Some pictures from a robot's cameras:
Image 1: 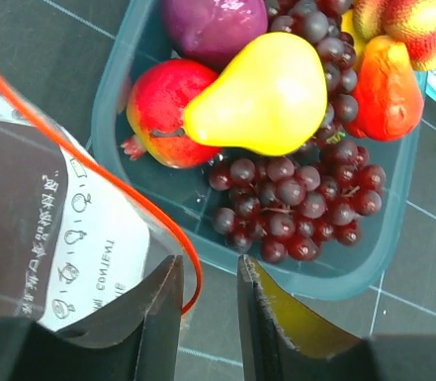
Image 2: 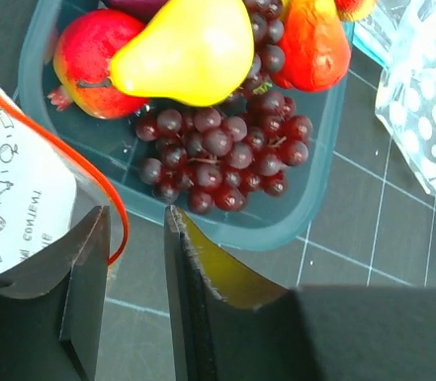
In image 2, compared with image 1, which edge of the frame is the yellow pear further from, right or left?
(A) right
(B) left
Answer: A
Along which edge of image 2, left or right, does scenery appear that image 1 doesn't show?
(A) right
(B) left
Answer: A
